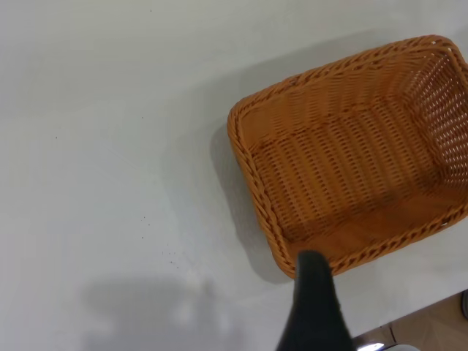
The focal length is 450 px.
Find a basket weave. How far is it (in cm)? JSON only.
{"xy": [352, 148], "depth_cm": 56.3}
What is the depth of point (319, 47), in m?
0.600
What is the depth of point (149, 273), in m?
0.500
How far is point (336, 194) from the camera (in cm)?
54.6
